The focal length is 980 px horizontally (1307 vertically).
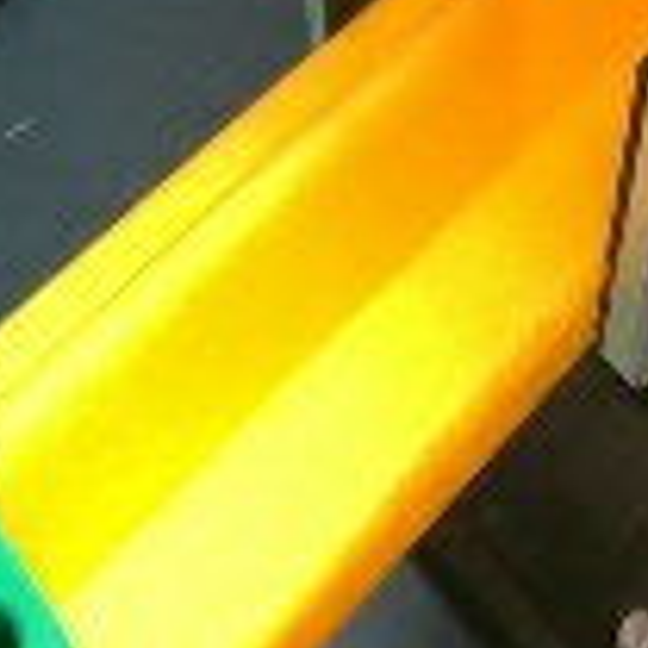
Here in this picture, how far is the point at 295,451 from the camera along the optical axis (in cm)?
12.8

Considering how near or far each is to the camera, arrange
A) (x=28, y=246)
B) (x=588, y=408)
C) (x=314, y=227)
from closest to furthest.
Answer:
(x=314, y=227), (x=588, y=408), (x=28, y=246)

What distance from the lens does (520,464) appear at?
0.989ft

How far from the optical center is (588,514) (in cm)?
29.3

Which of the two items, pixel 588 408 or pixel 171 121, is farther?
pixel 171 121

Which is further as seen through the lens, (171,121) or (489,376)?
(171,121)

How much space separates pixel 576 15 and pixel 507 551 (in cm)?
17.6

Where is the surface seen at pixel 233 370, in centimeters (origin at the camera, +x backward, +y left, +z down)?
(-12.7, 1.1, 0.5)

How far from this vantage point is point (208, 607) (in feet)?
0.399

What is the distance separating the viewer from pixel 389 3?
14.4cm

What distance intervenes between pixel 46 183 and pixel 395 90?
0.270m

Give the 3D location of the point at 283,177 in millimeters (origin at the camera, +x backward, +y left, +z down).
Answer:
(-128, 5, -14)

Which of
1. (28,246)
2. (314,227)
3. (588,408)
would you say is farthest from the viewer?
(28,246)

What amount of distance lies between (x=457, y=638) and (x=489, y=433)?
0.174m

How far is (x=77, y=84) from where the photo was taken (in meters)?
0.390

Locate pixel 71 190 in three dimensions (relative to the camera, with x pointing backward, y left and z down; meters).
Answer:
(-0.375, 0.092, -0.037)

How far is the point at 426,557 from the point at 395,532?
0.155 metres

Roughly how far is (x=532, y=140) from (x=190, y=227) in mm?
51

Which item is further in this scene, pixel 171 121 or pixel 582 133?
pixel 171 121

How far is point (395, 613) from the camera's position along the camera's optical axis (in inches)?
11.84

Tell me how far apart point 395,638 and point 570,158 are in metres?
0.183

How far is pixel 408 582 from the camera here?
0.303 meters

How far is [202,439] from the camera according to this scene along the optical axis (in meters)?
0.127
